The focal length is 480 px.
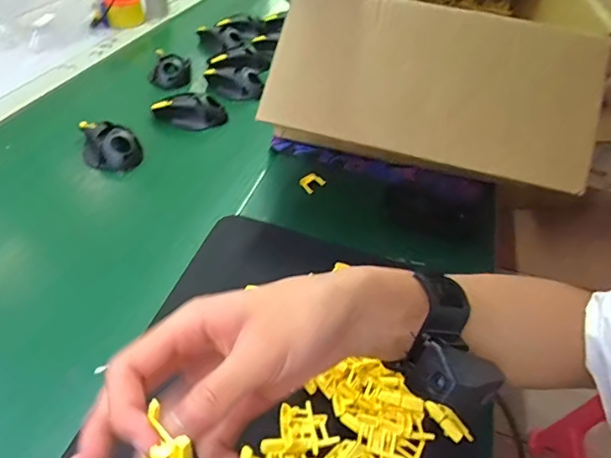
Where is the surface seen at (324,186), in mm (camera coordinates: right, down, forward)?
(24, -55, 627)

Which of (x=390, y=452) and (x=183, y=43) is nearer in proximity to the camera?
(x=390, y=452)

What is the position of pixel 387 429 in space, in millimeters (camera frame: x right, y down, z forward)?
(63, 154, 373)

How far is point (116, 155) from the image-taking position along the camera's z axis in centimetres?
62.2

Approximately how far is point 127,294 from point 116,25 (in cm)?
62.3

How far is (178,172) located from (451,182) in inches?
15.17

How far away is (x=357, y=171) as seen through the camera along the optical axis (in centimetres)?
65.2

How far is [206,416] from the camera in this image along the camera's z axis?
224 mm

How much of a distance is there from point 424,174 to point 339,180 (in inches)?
5.15

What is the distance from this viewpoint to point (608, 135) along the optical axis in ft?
5.654

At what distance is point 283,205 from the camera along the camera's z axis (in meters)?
0.606

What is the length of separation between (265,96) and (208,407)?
0.356 metres

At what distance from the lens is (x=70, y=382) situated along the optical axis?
65.6cm

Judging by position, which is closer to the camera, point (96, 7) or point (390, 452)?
point (390, 452)

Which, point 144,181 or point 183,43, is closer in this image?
point 144,181

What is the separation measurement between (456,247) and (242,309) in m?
0.377

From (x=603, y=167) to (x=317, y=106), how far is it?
53.39 inches

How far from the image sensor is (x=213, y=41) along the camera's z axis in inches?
36.78

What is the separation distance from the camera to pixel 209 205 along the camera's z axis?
2.138ft

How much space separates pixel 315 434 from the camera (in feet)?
1.217

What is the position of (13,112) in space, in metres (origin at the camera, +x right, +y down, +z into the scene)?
(-0.441, -0.175, 0.700)

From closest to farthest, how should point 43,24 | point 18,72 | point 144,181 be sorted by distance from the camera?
1. point 144,181
2. point 18,72
3. point 43,24

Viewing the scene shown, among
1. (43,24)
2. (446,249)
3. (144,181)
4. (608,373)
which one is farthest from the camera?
(43,24)
